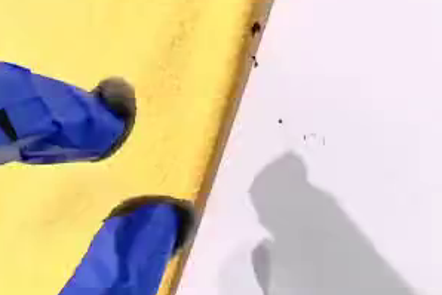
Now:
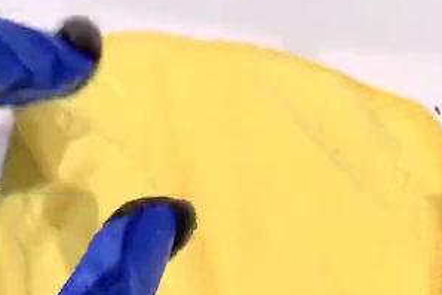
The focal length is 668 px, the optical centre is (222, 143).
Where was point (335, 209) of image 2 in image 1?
out of view
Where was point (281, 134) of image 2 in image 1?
out of view
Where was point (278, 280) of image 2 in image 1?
[121, 15]
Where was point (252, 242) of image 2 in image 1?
out of view
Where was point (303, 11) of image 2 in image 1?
out of view
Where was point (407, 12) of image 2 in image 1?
out of view
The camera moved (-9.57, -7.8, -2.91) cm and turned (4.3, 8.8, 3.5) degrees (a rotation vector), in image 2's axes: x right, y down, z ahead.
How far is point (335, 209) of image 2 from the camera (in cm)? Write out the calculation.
Same point in image 1: out of view, so can't triangulate
Estimated depth ≈ 24.3 cm
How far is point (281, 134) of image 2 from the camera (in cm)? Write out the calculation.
Same point in image 1: out of view, so can't triangulate
Estimated depth ≈ 26.6 cm
